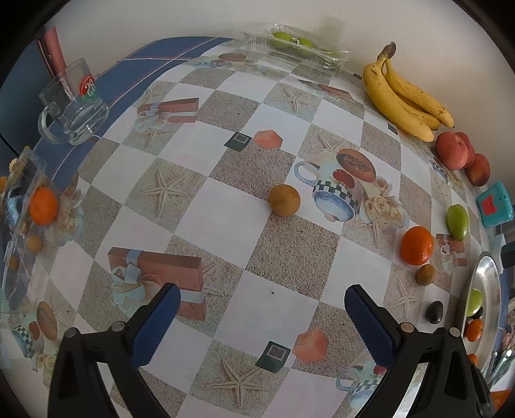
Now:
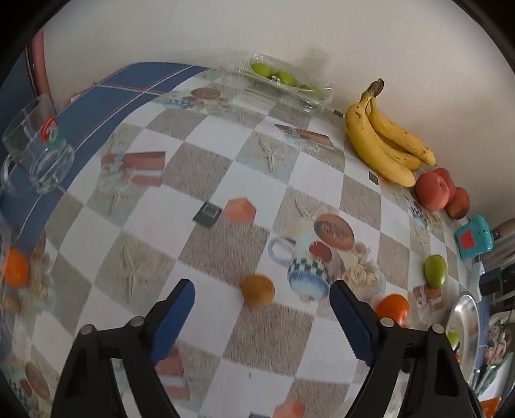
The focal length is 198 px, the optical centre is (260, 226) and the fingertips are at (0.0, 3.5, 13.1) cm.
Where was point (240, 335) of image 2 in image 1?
[265, 247]
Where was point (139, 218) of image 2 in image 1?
[173, 147]
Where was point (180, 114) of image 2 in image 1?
[210, 72]
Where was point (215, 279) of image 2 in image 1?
[244, 192]
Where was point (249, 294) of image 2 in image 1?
[276, 201]
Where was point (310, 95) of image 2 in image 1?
[329, 55]
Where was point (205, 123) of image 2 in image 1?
[233, 76]
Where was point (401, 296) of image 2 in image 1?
[426, 230]
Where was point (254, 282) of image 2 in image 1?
[281, 190]
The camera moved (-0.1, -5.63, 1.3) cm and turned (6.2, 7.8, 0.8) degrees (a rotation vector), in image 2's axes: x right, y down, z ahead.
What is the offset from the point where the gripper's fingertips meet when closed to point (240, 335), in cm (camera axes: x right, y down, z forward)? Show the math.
In image 1: (265, 247)
Lens distortion: too large to triangulate
Depth by eye ~ 14.5 cm
Right of the camera ~ -1.7 cm
Down from the camera ~ 9.0 cm
Offset = (right, down, depth) - fingertips = (-1.7, 9.0, 14.5) - (0.0, 3.5, 13.1) = (-1.7, 5.5, 1.4) cm
Between the fingers? no
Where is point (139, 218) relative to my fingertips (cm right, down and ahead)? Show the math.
In image 1: (173, 147)
Lens distortion: too large to triangulate
Depth by eye ~ 16.7 cm
Right of the camera ~ -11.8 cm
Down from the camera ~ -0.8 cm
Offset = (right, down, depth) - fingertips = (-11.8, -0.8, 16.7) - (0.0, 3.5, 13.1) = (-11.8, -4.3, 3.6) cm
Between the fingers? no
